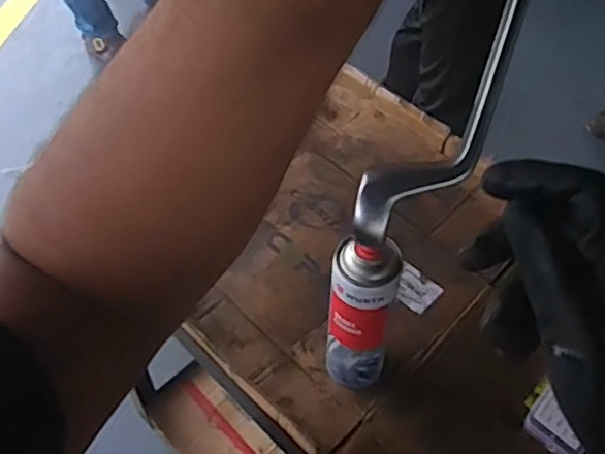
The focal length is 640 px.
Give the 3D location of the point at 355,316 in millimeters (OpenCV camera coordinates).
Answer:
(53, 86, 633)

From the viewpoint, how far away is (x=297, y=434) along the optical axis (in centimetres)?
65.1

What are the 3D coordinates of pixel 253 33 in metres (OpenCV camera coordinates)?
(-0.016, -0.065, 0.212)

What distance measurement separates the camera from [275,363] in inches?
29.33

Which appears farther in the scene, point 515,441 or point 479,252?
point 515,441

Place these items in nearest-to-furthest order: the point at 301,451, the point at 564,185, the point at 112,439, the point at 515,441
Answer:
1. the point at 564,185
2. the point at 301,451
3. the point at 515,441
4. the point at 112,439

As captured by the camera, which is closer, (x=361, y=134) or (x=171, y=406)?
(x=361, y=134)

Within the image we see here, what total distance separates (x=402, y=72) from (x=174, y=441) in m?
1.220

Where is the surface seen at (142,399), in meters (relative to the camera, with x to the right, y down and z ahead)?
(-0.337, 0.367, 1.457)

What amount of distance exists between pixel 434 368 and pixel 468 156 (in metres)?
0.602

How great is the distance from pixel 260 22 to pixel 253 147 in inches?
2.10

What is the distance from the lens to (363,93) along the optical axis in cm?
96.9

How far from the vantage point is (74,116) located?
0.855 ft

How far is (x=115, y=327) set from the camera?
27.6cm

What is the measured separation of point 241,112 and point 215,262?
3.74 inches

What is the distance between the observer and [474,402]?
724 millimetres

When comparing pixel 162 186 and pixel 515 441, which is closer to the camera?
pixel 162 186

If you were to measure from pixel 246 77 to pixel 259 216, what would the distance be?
0.085 metres

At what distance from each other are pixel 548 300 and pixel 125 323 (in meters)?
0.174

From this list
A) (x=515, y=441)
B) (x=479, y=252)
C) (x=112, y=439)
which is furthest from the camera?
(x=112, y=439)

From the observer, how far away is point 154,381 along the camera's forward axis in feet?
4.804

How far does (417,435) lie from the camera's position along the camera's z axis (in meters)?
0.695

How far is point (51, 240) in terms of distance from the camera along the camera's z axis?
268 mm
